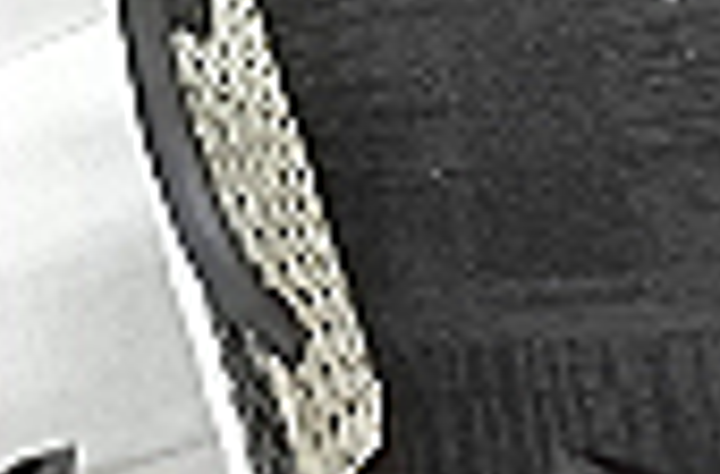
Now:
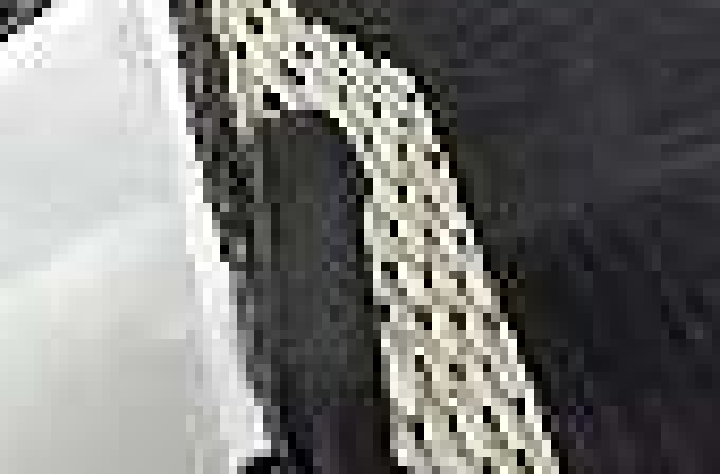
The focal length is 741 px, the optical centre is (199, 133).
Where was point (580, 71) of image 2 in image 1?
[439, 165]
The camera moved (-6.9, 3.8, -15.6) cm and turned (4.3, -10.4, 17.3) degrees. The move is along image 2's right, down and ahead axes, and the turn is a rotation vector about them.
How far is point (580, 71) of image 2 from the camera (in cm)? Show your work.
Same point in image 1: (439, 165)
Lens distortion: small
With the camera's turn undone = (439, 165) rotated by (-4.3, 10.4, -17.3) degrees = (605, 125)
Shift in y = 125 - 71 = 54 px
Pixels from centre = 125 - 133 = -8 px
Depth = (focal length * move down - pixels from centre * move ahead) / shift = (741 * 3.8 - (-8) * (-15.6)) / 54 = (2815.8 - 124.8) / 54 = 2691 / 54 = 49.8 cm
